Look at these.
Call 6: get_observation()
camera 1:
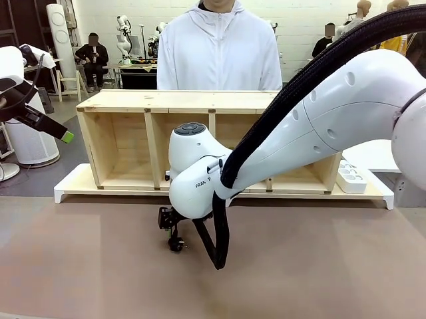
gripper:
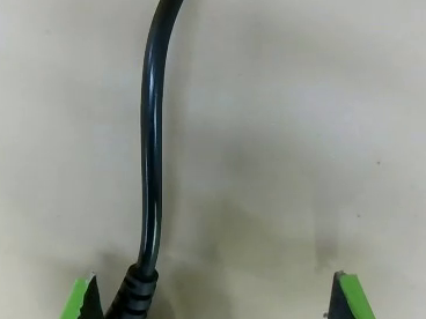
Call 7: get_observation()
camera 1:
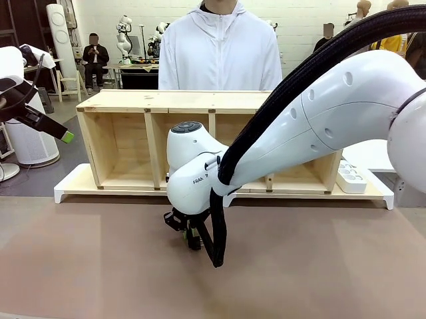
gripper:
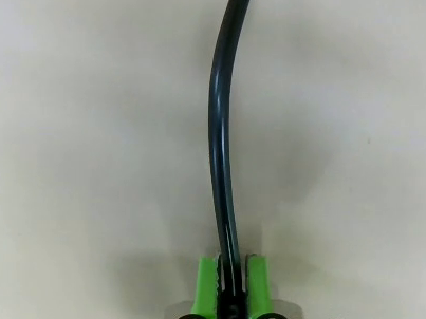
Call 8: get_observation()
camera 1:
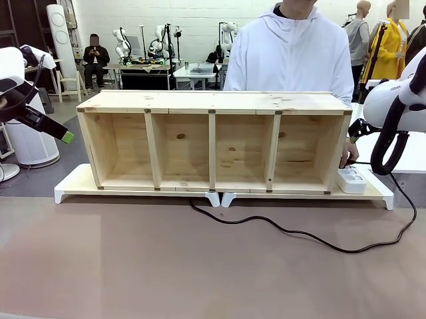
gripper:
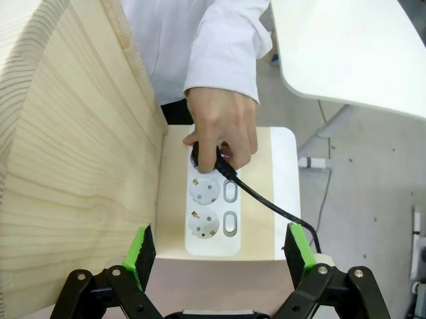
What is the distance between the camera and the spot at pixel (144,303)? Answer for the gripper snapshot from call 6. The spot at pixel (144,303) sits about 5.8 inches away.
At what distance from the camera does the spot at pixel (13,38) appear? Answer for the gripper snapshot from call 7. I'd say 5.8 inches.
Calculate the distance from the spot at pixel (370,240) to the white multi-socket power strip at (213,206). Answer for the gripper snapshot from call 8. Estimated: 54.0 inches.
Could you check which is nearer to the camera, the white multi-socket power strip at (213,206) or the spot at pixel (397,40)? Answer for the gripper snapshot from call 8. Should be the white multi-socket power strip at (213,206).
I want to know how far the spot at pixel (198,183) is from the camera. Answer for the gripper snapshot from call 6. The depth is 6.3 inches.
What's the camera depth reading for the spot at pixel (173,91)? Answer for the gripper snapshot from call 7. Around 5.9 inches.
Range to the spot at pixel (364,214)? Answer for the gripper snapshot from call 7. Approximately 6.1 inches.
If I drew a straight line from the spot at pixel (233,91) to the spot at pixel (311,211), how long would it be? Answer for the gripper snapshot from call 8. ~46.1 inches
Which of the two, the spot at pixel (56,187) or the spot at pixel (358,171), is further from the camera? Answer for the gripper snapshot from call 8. The spot at pixel (358,171) lies farther out.
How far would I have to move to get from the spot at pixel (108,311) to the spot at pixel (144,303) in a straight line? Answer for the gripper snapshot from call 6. Just about 0.7 inches.
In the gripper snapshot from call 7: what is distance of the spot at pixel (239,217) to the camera Its depth is about 6.3 inches.
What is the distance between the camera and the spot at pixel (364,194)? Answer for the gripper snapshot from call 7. Looks like 6.1 inches.
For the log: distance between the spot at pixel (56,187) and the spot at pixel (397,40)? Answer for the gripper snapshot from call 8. Straight line: 34.8 inches.
